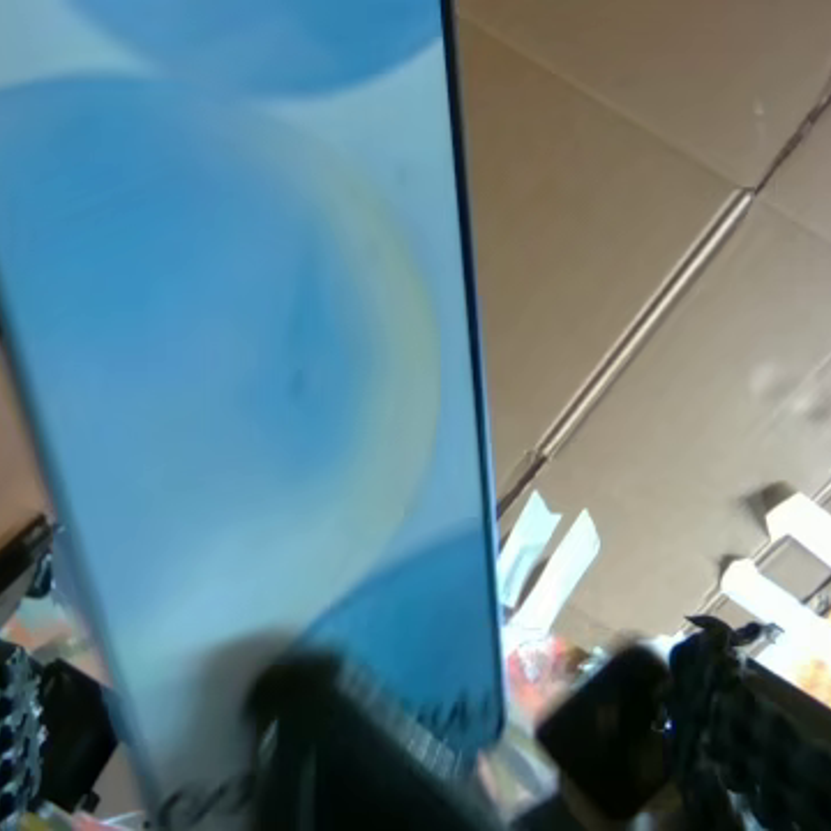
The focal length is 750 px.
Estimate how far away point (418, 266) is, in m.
0.130
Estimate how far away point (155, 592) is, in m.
0.132
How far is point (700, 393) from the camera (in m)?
0.901
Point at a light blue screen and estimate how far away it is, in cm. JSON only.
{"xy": [264, 347], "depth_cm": 12.5}
